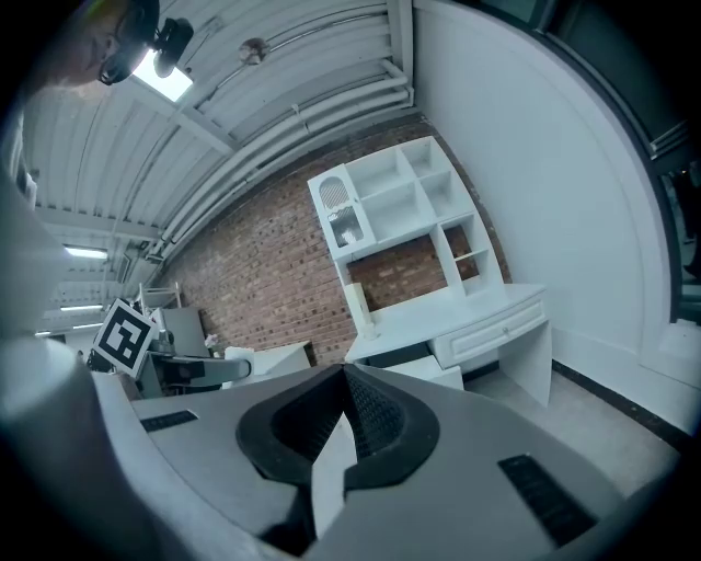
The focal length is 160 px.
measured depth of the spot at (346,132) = 1.3 m
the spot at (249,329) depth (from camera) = 1.5 m
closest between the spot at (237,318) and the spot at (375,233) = The spot at (375,233)
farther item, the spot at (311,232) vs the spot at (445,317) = The spot at (311,232)
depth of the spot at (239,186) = 1.4 m
